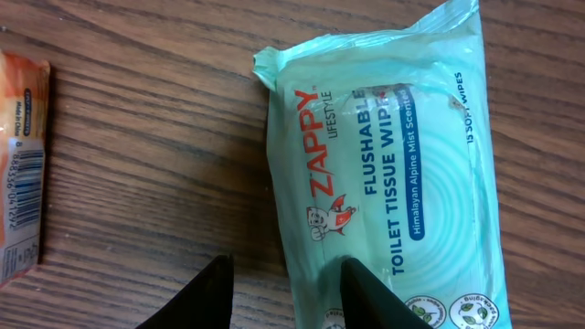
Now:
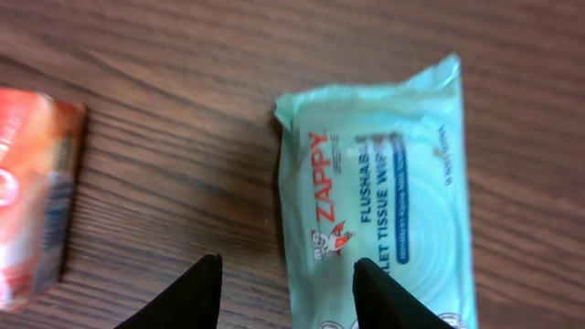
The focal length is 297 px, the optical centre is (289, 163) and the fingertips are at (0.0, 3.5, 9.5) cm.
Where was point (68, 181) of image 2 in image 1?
[36, 150]
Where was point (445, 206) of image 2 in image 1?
[466, 168]
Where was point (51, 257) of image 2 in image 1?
[23, 235]
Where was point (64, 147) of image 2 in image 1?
[22, 107]
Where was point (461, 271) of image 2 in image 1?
[487, 244]
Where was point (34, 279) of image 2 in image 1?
[0, 260]
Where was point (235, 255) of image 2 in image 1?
[232, 228]
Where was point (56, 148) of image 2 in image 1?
[12, 108]
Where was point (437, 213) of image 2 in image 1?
[456, 178]
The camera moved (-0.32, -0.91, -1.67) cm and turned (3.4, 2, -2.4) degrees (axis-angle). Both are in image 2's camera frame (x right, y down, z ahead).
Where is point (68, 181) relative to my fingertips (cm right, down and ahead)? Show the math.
Same point in image 1: (36, 150)
Lens distortion: small
Corrected for the turn = (36, 150) rotated by (-3.4, -2, 2.4) degrees = (19, 156)
Shift in x = 19 - 68 = -49 px
Pixels from centre = 19 - 289 = -270 px
Depth = (focal length · move right - pixels from centre · move ahead) / shift = (297 · (-0.32) - (-270) · (-1.67)) / (-49) = (-95.04 - 450.9) / (-49) = -545.94 / (-49) = 11.1 cm
Right of the camera = (x - centre x) · depth / focal length = (68 - 289) · 11.1 / 297 = -8.3 cm
Down from the camera = (y - centre y) · depth / focal length = (181 - 163) · 11.1 / 297 = 0.7 cm
Offset = (right, down, depth) - fingertips = (-8.3, 0.7, 11.1) - (0.0, 3.5, 9.5) = (-8.3, -2.8, 1.6) cm
Would closing now pinch that exact spot? no
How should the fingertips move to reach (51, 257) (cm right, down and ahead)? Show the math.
Same point in image 1: (23, 235)
Lens distortion: small
Corrected for the turn = (23, 235) rotated by (-3.4, -2, 2.4) degrees = (-4, 245)
Shift in x = -4 - 51 = -55 px
Pixels from centre = -4 - 289 = -293 px
Depth = (focal length · move right - pixels from centre · move ahead) / shift = (297 · (-0.32) - (-293) · (-1.67)) / (-55) = (-95.04 - 489.31) / (-55) = -584.35 / (-55) = 10.6 cm
Right of the camera = (x - centre x) · depth / focal length = (51 - 289) · 10.6 / 297 = -8.5 cm
Down from the camera = (y - centre y) · depth / focal length = (257 - 163) · 10.6 / 297 = 3.4 cm
Offset = (right, down, depth) - fingertips = (-8.5, 3.4, 10.6) - (0.0, 3.5, 9.5) = (-8.5, -0.1, 1.1) cm
Would closing now pinch that exact spot? no
